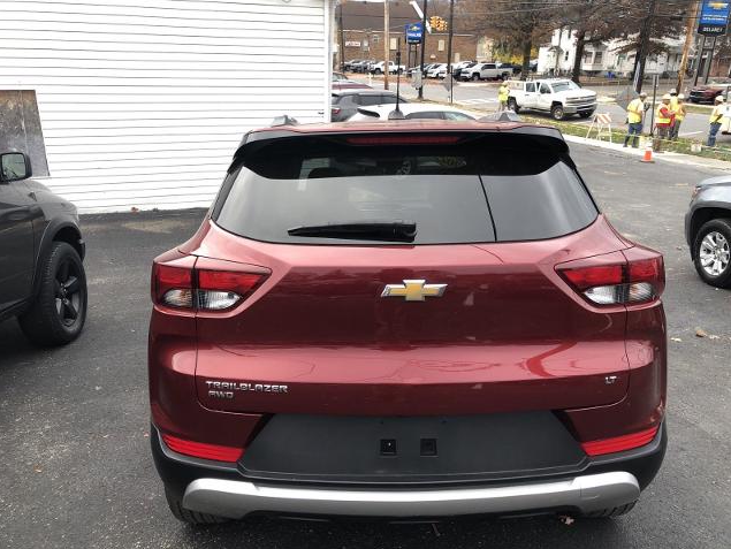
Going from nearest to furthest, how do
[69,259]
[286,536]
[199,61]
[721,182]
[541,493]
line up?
[541,493]
[286,536]
[69,259]
[721,182]
[199,61]

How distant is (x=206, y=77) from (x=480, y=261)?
9443 mm

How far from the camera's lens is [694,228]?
276 inches

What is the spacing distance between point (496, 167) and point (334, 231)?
2.30 feet

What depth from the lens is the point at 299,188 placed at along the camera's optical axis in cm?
233

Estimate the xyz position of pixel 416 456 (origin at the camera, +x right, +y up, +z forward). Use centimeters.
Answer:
(17, -62, 211)

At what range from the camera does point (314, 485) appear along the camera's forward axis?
2099 millimetres

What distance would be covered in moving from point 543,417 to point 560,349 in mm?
238

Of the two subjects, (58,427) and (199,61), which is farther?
(199,61)

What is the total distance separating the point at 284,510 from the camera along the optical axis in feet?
6.80

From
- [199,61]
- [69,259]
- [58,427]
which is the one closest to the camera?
[58,427]

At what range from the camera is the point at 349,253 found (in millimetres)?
2113

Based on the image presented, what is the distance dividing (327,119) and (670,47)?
58.3 meters

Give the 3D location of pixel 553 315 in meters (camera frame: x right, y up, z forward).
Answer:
(0.64, -0.14, 2.12)

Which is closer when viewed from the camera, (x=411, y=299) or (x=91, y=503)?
(x=411, y=299)

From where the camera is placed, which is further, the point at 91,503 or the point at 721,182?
the point at 721,182

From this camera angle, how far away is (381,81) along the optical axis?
197 feet

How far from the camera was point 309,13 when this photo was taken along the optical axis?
10.7 m

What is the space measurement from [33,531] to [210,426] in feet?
4.39

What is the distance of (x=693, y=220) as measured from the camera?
22.8ft

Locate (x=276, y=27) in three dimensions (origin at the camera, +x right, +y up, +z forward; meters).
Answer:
(-1.51, 4.21, 10.50)

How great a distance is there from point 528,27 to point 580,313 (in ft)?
197

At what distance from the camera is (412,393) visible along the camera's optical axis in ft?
6.77
